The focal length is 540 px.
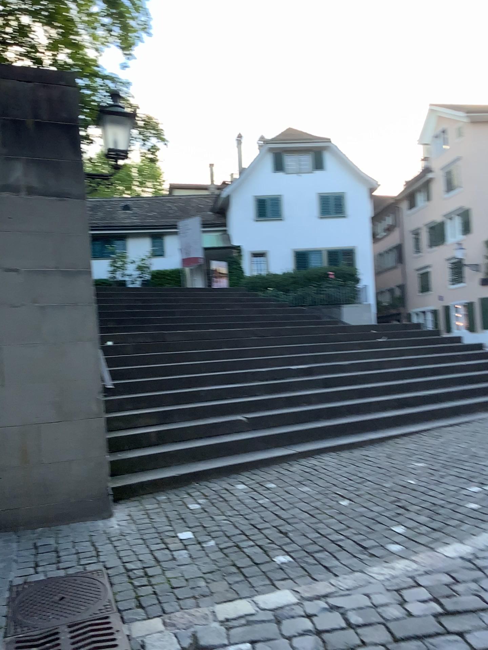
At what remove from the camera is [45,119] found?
4219 millimetres

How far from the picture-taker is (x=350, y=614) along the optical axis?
254 centimetres

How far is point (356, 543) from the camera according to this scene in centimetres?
339

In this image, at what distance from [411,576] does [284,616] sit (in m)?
0.78

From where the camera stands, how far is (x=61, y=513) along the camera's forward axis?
13.0 ft

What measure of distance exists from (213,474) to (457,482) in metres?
2.02

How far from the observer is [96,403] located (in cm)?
415

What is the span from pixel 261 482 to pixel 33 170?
312 cm

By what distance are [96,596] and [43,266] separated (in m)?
2.38

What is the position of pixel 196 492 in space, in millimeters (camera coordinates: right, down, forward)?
(-388, 1434, 4430)

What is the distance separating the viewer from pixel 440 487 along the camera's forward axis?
164 inches

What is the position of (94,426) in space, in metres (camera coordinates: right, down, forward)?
(-1.14, 0.83, 4.13)

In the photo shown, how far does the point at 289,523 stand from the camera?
12.3 feet

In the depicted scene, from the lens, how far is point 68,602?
2777mm

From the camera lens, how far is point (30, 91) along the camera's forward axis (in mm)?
4180

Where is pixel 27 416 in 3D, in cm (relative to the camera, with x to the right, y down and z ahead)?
(-159, 73, 398)

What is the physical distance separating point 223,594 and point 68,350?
2.15m
